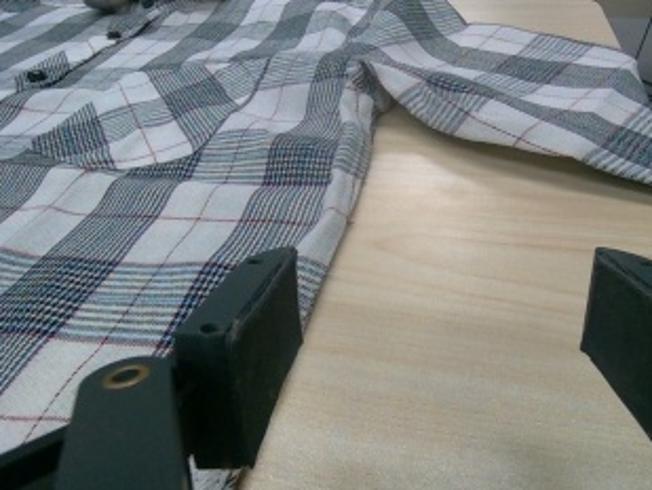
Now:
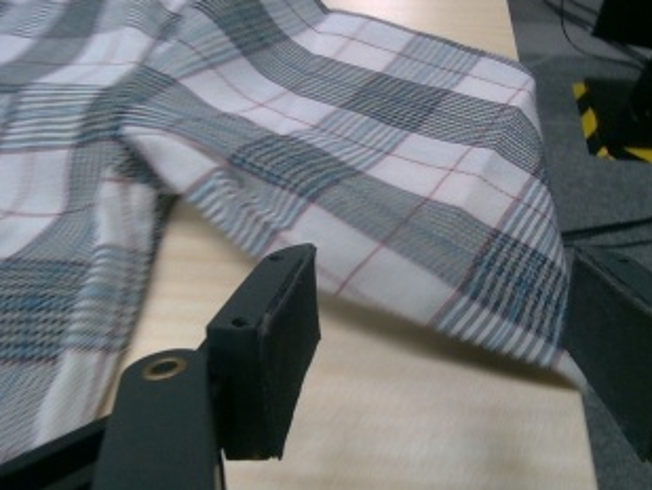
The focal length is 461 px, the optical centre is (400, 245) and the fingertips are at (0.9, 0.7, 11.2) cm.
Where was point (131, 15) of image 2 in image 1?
[330, 22]
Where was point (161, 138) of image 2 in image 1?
[382, 65]
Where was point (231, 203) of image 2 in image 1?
[432, 100]
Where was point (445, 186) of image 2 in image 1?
[578, 104]
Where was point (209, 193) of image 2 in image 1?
[416, 96]
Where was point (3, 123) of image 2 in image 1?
[262, 73]
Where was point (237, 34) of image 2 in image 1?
[412, 27]
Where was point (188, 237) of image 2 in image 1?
[392, 134]
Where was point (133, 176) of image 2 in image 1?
[363, 88]
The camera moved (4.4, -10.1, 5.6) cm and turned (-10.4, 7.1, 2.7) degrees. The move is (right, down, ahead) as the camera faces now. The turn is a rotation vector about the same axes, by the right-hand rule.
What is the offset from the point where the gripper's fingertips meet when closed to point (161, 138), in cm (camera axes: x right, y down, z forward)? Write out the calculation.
Same point in image 1: (382, 65)
Lens distortion: small
Corrected for the turn = (382, 65) rotated by (10.4, -7.1, -2.7) degrees = (308, -41)
Parallax in y = -41 - 138 = -179 px
Pixels from centre = -41 - 245 = -286 px
Depth = (focal length × move down - pixels from centre × move ahead) / parallax = (461 × (-10.1) - (-286) × 5.6) / (-179) = (-4656.1 - (-1601.6)) / (-179) = -3054.5 / (-179) = 17.1 cm
Right of the camera = (x - centre x) × depth / focal length = (161 - 400) × 17.1 / 461 = -8.9 cm
Down from the camera = (y - centre y) × depth / focal length = (138 - 245) × 17.1 / 461 = -4.0 cm
Offset = (right, down, depth) - fingertips = (-8.9, -4.0, 17.1) - (0.9, 0.7, 11.2) = (-9.8, -4.7, 5.9) cm
Between the fingers? no
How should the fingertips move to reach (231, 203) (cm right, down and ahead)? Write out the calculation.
Same point in image 1: (432, 100)
Lens distortion: small
Corrected for the turn = (432, 100) rotated by (10.4, -7.1, -2.7) degrees = (365, 1)
Parallax in y = 1 - 203 = -202 px
Pixels from centre = 1 - 245 = -244 px
Depth = (focal length × move down - pixels from centre × move ahead) / parallax = (461 × (-10.1) - (-244) × 5.6) / (-202) = (-4656.1 - (-1366.4)) / (-202) = -3289.7 / (-202) = 16.3 cm
Right of the camera = (x - centre x) × depth / focal length = (231 - 400) × 16.3 / 461 = -6.0 cm
Down from the camera = (y - centre y) × depth / focal length = (203 - 245) × 16.3 / 461 = -1.5 cm
Offset = (right, down, depth) - fingertips = (-6.0, -1.5, 16.3) - (0.9, 0.7, 11.2) = (-6.9, -2.2, 5.1) cm
Between the fingers? no
